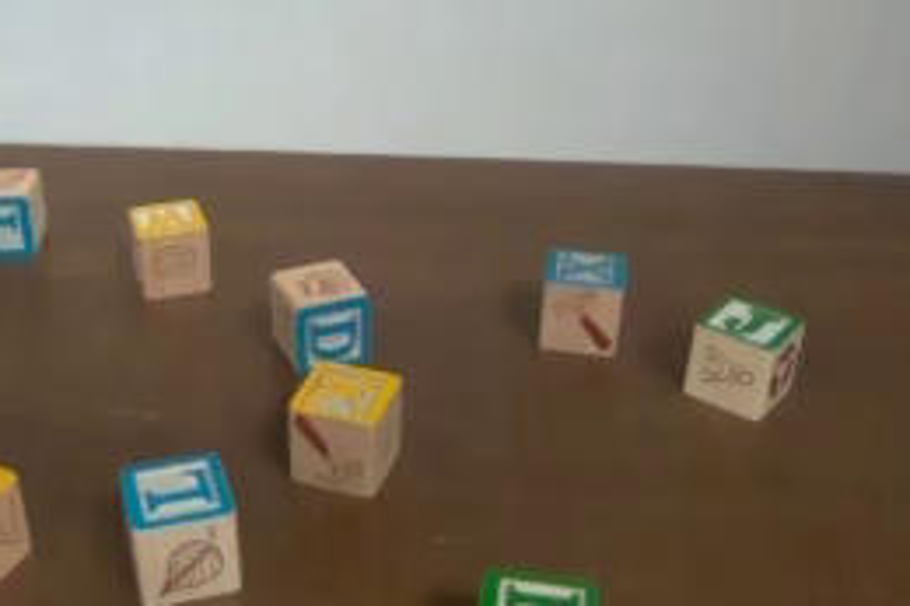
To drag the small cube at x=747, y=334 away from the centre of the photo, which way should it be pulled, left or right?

right

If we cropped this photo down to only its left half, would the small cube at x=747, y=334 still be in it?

no

